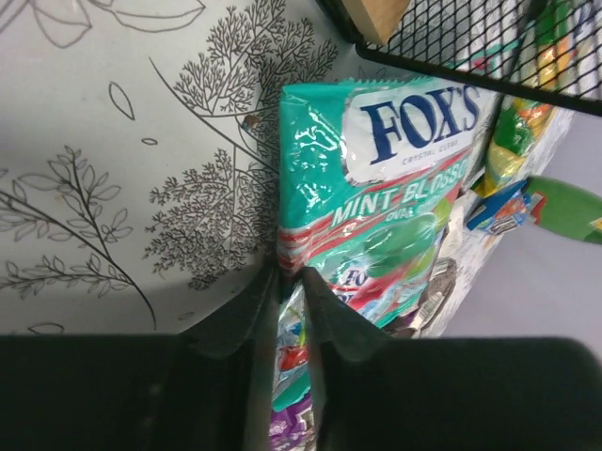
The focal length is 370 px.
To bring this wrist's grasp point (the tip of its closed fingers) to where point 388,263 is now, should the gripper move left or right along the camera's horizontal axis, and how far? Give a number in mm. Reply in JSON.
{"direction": "right", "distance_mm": 45}

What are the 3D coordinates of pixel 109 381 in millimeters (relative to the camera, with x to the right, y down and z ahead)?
(-16, 13, 31)

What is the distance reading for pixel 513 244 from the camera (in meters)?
0.664

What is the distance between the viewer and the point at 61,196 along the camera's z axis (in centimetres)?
7.8

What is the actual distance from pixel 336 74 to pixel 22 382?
0.390 ft

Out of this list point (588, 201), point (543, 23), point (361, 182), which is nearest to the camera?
point (361, 182)

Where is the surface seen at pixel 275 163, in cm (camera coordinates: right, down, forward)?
(-0.6, -2.2, 12.2)

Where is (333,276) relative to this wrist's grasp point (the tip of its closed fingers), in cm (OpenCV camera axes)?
(1.8, 0.1, 0.1)

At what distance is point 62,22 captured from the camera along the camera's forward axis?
6.5 centimetres

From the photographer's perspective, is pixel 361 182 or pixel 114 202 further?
pixel 361 182

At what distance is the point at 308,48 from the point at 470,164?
223 millimetres

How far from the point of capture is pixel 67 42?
0.066 m

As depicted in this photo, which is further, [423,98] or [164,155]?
[423,98]

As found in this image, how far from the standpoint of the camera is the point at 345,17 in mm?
107

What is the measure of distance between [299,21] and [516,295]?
702 millimetres

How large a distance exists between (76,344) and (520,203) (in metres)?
0.408

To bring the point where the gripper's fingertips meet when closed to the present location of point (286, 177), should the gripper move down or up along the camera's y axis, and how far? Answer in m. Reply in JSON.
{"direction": "up", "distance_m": 0.034}

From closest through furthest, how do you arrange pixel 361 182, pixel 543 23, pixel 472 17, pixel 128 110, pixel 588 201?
pixel 128 110 < pixel 361 182 < pixel 472 17 < pixel 543 23 < pixel 588 201

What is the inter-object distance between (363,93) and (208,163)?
5.2cm

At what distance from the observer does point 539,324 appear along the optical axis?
631 millimetres

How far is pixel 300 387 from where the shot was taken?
0.187 meters

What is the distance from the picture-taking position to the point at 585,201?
476mm

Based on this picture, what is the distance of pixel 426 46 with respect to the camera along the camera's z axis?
153mm

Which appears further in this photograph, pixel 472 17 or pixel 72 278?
pixel 472 17

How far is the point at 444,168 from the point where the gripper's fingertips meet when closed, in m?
0.078

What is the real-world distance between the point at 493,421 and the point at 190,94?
0.285ft

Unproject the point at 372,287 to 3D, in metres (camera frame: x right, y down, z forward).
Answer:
(0.036, 0.027, 0.172)
